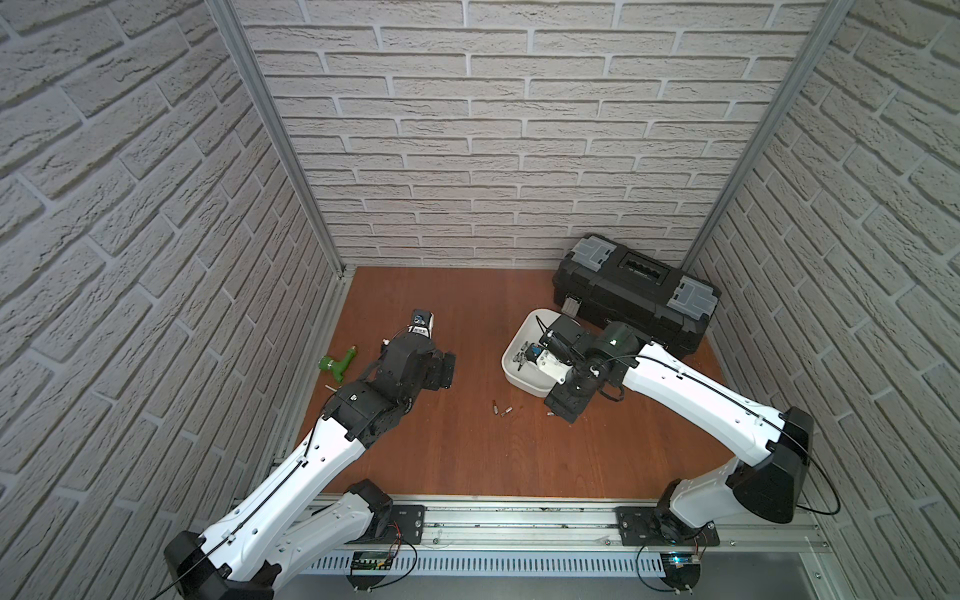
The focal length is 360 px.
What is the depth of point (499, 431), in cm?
88.1
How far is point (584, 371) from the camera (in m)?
0.553
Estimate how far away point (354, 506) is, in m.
0.623
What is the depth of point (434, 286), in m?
1.183
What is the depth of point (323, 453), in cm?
45.1
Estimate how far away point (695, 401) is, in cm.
45.6
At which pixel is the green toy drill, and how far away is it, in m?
(338, 367), 0.971 m
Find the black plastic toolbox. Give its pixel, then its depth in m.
(678, 308), 0.901 m
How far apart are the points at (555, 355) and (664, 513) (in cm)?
36.7
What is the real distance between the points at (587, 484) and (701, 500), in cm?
28.3
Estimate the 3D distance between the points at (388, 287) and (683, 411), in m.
0.937
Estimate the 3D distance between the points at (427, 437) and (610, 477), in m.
0.433
